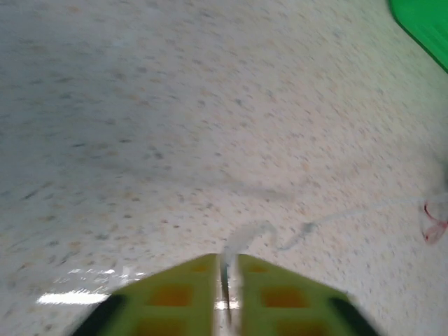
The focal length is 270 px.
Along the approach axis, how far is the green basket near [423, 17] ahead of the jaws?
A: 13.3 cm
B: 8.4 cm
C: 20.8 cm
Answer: C
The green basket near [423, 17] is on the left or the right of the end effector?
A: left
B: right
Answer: B
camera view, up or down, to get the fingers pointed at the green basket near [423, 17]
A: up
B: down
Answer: A
